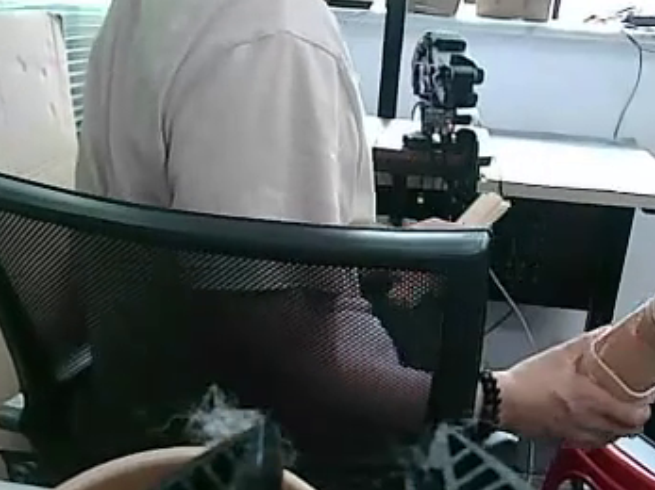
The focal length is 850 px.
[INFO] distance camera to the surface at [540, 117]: 93.0 inches
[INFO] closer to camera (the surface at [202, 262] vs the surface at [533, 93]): the surface at [202, 262]
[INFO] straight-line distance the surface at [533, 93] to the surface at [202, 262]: 73.3 inches
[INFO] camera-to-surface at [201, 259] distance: 25.9 inches
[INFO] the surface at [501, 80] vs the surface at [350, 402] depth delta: 66.4 inches
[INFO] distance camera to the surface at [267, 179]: 27.1 inches
